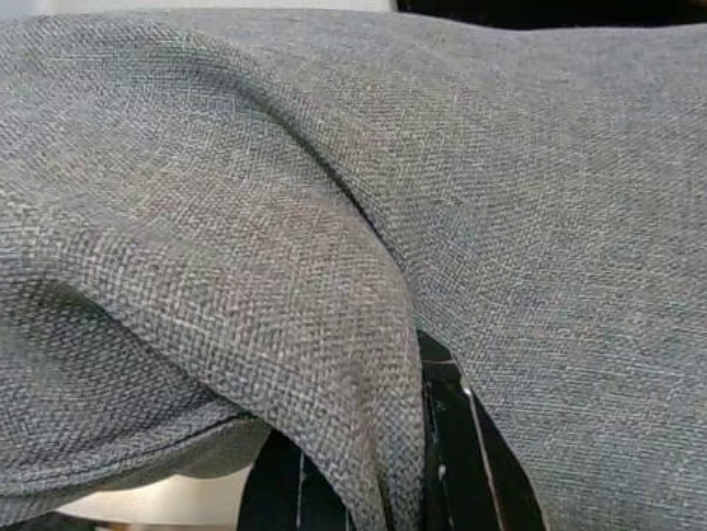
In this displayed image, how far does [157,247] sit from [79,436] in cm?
3.1

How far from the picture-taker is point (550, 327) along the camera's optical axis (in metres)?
0.110

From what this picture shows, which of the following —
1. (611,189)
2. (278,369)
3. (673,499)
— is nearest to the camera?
(278,369)

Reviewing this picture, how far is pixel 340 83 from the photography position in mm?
115

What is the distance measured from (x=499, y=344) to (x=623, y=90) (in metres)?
0.068

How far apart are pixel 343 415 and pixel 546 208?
0.069 m

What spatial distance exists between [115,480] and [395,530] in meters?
0.042

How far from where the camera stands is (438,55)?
135mm

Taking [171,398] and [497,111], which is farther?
[497,111]

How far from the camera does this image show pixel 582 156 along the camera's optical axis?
0.126 m

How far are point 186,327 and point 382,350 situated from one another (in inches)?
0.95

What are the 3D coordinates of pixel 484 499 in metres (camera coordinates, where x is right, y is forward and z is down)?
(0.015, 0.069, 0.026)

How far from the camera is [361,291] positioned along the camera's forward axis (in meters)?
0.081

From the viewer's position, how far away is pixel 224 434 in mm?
82

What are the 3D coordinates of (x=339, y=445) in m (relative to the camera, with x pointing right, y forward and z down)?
(-0.002, 0.067, 0.020)

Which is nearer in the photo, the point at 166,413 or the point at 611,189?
the point at 166,413

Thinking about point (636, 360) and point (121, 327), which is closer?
point (121, 327)

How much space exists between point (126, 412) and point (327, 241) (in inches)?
1.43

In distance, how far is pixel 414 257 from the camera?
4.34 inches

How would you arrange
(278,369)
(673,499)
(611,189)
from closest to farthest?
(278,369), (673,499), (611,189)

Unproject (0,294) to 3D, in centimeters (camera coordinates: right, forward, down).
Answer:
(-4.3, 7.4, 0.4)

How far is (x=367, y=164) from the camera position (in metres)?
0.108

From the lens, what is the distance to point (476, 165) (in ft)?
0.388
